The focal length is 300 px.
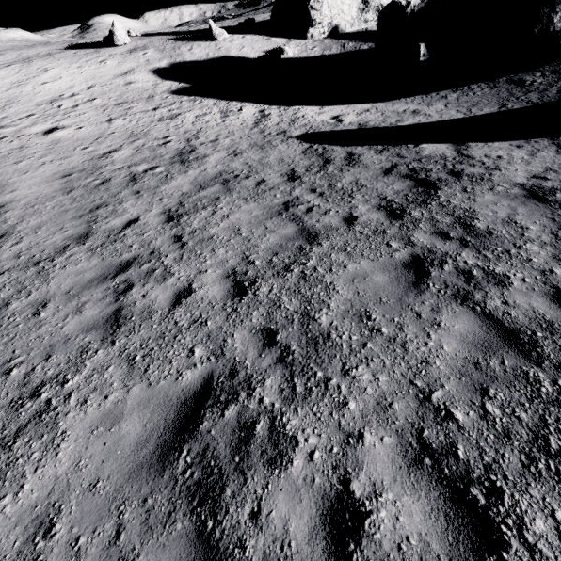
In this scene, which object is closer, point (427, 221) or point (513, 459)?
point (513, 459)

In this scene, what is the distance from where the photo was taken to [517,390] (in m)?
3.14

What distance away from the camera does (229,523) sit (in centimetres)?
259

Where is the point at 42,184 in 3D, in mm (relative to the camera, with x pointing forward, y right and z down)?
(11212, -8688, -3529)

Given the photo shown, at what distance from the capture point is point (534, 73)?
56.1ft

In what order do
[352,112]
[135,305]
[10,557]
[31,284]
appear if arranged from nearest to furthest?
1. [10,557]
2. [135,305]
3. [31,284]
4. [352,112]

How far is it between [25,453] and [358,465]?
362 cm

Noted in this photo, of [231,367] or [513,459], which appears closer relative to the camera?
[513,459]

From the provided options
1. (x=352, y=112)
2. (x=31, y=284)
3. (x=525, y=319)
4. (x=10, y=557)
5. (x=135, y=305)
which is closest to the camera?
(x=10, y=557)

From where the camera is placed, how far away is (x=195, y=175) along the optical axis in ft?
36.0

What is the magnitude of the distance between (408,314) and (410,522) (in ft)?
8.16

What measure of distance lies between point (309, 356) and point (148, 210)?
7.20 m

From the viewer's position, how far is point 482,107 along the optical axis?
14.8 metres

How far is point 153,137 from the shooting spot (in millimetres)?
15249

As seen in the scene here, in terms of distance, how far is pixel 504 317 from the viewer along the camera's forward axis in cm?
397

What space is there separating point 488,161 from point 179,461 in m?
11.0

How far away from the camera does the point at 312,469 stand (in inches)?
112

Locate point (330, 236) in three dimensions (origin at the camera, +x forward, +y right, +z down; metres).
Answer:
(6.46, 1.09, -0.94)

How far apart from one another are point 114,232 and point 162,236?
1529 mm

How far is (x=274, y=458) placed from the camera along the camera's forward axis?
117 inches

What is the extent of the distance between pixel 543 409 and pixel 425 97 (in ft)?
67.1

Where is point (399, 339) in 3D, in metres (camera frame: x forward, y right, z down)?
(3.93, 1.57, 0.77)

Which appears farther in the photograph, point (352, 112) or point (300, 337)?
point (352, 112)
